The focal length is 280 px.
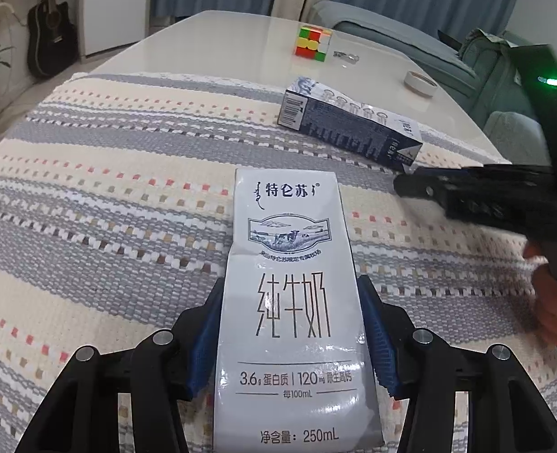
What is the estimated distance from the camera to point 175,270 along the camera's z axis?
0.454 feet

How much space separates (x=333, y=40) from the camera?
599mm

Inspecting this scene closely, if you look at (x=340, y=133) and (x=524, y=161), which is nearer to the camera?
(x=340, y=133)

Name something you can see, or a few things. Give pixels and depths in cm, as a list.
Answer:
- white table (226,38): 45.0 cm
- tape roll (421,82): 42.7 cm
- milk carton (292,309): 10.0 cm
- puzzle cube (313,44): 40.8 cm
- striped cloth (90,223): 14.3 cm

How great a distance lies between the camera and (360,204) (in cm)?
19.6

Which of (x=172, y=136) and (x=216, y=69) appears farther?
(x=216, y=69)

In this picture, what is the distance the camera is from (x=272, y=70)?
1.159 ft

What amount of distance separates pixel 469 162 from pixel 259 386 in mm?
361

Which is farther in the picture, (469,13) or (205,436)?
(469,13)

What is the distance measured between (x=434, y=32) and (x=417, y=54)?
1.226m

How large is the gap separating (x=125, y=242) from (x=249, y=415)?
11.4 cm

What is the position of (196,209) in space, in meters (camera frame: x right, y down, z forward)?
(-0.051, -0.010, 0.167)

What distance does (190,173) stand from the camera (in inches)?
7.32

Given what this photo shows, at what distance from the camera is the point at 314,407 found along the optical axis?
75 millimetres

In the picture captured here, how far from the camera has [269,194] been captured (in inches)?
5.26

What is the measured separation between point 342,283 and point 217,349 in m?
0.054

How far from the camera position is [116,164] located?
0.179 metres

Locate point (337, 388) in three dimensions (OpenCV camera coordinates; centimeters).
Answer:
(1.9, 5.4, 8.0)
